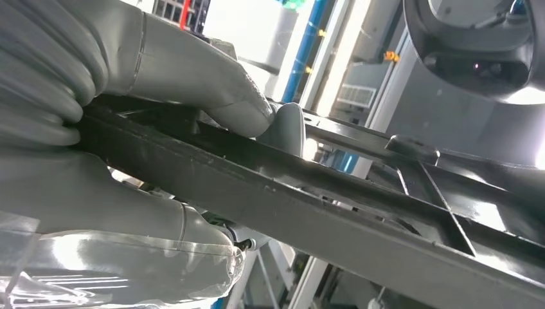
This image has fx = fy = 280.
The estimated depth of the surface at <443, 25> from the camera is 26.6cm.
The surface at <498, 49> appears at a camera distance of 23.2cm.
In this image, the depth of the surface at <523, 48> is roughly 21.9cm.
